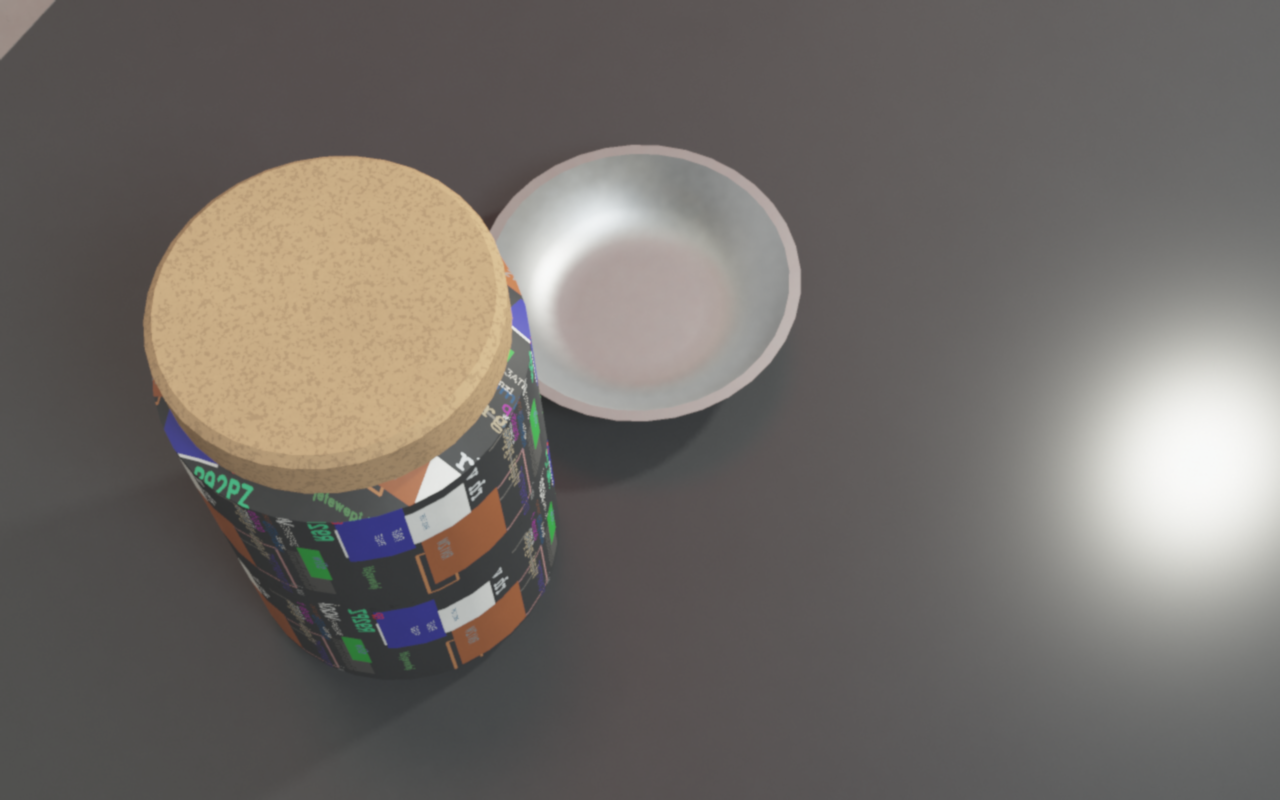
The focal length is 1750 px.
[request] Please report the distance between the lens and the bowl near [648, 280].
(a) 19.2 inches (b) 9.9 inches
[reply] (a)
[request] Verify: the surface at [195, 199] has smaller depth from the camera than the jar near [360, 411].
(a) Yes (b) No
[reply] (b)
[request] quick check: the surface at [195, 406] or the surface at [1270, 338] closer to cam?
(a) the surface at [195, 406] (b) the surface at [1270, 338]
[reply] (a)
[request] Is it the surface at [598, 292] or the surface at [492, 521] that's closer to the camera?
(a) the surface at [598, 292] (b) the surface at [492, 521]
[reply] (b)
